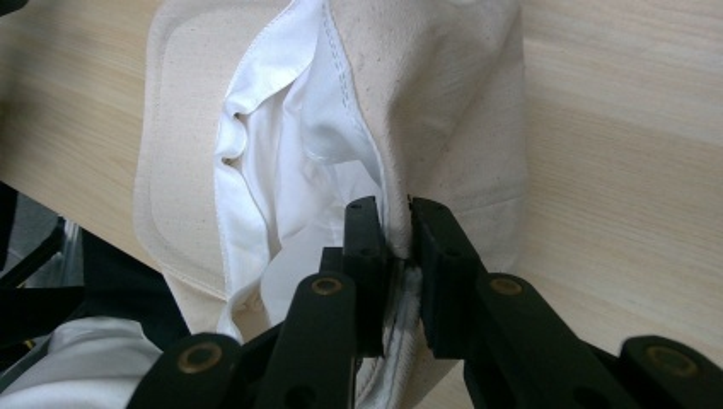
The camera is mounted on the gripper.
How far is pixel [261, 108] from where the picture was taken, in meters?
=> Looks like 0.227 meters.
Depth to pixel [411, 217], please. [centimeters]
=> It's about 10.4 centimeters away.
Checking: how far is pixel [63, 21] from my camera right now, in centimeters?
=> The depth is 30.1 centimeters.
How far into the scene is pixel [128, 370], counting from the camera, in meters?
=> It's roughly 0.312 meters from the lens.
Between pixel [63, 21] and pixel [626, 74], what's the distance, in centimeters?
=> Looks like 39.8 centimeters.
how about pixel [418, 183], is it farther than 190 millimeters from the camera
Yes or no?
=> no
